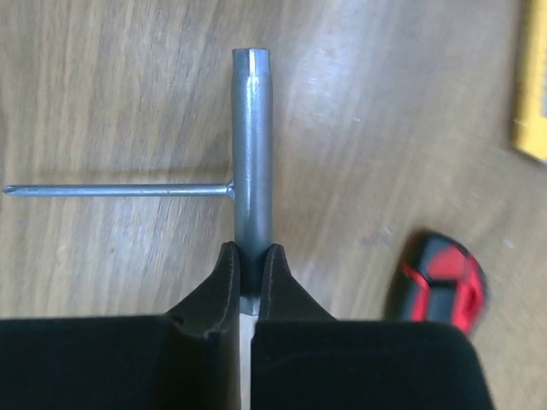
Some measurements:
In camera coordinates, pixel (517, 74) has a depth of 15cm.
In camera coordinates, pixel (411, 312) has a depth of 16cm.
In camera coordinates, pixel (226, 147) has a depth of 15cm.
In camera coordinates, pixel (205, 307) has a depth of 8cm.
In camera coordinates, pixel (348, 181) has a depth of 16cm.
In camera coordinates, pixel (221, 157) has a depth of 15cm.
